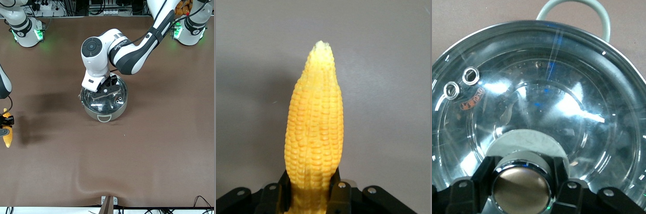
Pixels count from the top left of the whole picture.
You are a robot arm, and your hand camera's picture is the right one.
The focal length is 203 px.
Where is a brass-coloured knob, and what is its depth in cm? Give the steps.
Location: (521, 190)
Endpoints: (497, 177), (545, 207)
Apparent span = sqrt((545 - 497)^2 + (207 - 177)^2) = 57 px
Actual span ≈ 3.6 cm
Depth = focal length * actual span / apparent span = 203 * 3.6 / 57 = 12.8 cm
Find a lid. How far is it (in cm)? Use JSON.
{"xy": [576, 102], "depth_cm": 18.4}
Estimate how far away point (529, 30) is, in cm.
16.9
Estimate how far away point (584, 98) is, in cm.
18.3
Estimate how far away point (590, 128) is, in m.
0.188
